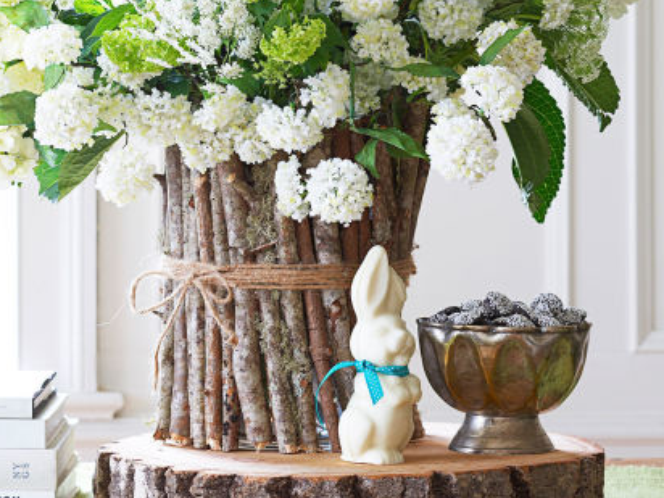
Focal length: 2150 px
(1) How much jaw opening does the silver footed bowl @ (x=502, y=381) require?
Solution: approximately 0.11 m
(2) please estimate depth for the blue ribbon bow on bunny @ (x=366, y=374)
Solution: approximately 1.63 m
(3) Teleop here, how wide is the twine bow @ (x=187, y=282) so I can set the jaws?
Solution: approximately 0.08 m
